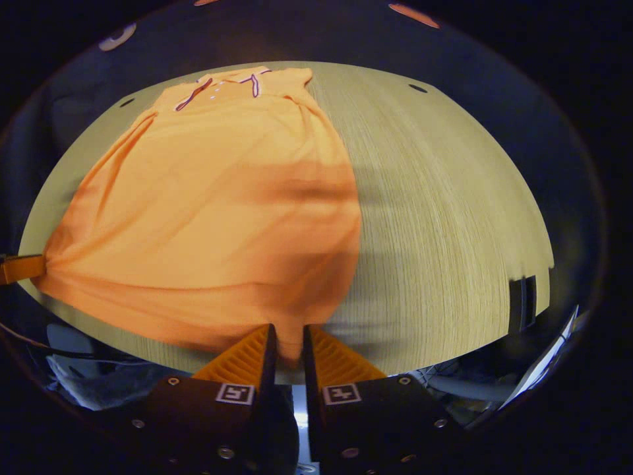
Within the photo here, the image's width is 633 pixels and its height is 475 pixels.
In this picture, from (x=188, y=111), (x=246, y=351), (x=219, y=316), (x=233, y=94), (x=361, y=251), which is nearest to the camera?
(x=246, y=351)

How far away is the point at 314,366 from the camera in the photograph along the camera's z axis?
0.299 ft

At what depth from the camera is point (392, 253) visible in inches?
6.43

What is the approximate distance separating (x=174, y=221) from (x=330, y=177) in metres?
0.146

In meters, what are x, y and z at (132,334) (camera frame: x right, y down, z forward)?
(-0.153, 0.095, 0.110)

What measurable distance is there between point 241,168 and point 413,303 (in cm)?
20.1

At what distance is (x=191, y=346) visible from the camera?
0.117 m

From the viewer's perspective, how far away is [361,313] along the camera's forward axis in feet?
0.466

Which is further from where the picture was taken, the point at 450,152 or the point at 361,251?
the point at 450,152

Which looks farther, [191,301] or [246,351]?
[191,301]

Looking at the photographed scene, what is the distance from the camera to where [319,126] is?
0.219 m

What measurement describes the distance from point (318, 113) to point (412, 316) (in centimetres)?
26.9

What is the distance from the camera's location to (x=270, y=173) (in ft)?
0.597

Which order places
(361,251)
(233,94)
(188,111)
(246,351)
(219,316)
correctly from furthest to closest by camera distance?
(233,94)
(188,111)
(361,251)
(219,316)
(246,351)

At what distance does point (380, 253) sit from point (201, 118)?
290 millimetres

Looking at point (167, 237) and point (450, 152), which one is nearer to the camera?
point (167, 237)

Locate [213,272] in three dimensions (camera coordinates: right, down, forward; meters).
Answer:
(-0.074, 0.029, 0.139)

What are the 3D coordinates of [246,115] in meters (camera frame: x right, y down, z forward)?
(-0.082, -0.181, 0.221)

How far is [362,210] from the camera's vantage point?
17.8 cm

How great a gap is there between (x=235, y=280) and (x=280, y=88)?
1.083 ft

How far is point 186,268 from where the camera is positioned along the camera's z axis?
0.451 feet

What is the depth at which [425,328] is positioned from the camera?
140 millimetres

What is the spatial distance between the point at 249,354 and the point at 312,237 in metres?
0.103
